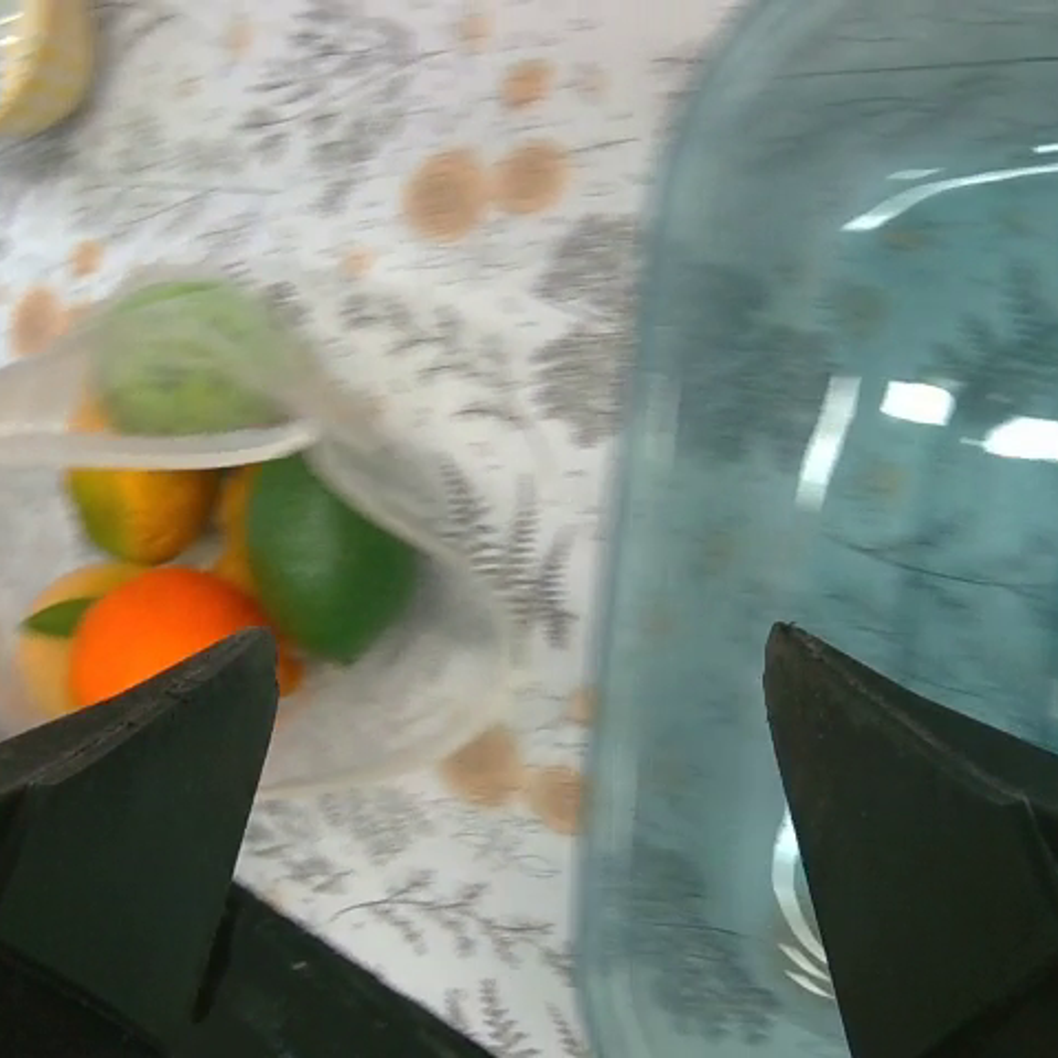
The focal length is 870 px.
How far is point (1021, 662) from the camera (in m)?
0.270
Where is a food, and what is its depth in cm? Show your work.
Position in the image: (333, 578)
Edges: (247, 508), (388, 623)
Size in pixels = √((388 − 247)² + (623 − 508)²) = 182 px
Actual size ≈ 6.9 cm
Distance = focal length × actual size / size in pixels = 870 × 6.9 / 182 = 33.0 cm
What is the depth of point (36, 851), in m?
0.077
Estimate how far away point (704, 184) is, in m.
0.316
